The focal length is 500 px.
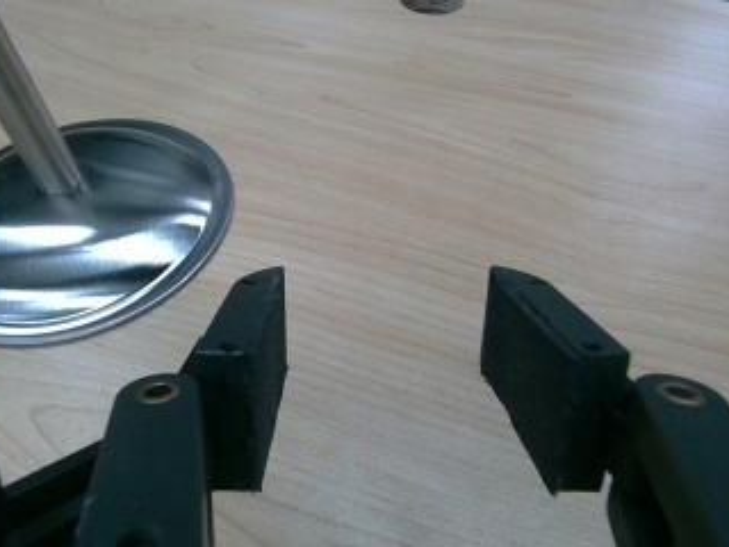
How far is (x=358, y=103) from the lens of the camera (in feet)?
0.97

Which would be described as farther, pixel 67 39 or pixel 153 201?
pixel 67 39

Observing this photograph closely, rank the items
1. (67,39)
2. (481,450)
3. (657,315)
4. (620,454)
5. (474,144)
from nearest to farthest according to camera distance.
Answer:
(620,454)
(481,450)
(657,315)
(474,144)
(67,39)

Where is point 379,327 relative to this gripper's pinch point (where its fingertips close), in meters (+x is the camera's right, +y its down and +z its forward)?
(0.002, 0.015, 0.087)

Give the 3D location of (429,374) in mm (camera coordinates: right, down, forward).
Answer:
(24, 38, 188)

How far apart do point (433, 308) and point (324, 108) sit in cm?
15.1

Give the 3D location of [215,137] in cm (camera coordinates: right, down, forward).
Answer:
(-8.3, -7.6, 27.2)

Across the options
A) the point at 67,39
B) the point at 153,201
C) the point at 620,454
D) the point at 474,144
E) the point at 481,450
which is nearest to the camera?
the point at 620,454

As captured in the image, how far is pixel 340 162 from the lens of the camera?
0.859 ft

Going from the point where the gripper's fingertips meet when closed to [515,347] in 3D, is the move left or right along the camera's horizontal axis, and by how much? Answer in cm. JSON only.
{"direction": "right", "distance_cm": 2.3}

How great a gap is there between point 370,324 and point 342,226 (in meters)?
0.06

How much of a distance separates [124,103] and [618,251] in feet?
0.92

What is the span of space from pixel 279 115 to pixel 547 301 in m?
0.24

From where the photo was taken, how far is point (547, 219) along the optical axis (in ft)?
0.79

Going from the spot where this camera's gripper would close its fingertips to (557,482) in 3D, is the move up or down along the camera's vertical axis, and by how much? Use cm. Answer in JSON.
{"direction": "down", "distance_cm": 2.7}

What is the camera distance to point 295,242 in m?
0.23

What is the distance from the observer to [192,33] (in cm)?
34.6

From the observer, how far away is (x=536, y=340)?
0.08 m

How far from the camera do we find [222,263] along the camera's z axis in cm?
21.7

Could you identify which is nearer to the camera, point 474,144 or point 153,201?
point 153,201

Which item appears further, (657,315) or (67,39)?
(67,39)

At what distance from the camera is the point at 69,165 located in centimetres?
21.3

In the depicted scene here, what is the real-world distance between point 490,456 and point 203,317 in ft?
0.40

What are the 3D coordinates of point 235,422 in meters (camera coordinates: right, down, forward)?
(-0.019, 0.022, 0.072)

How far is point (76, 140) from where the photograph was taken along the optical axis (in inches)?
10.07

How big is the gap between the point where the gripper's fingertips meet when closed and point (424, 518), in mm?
84

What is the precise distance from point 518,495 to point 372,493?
0.05m
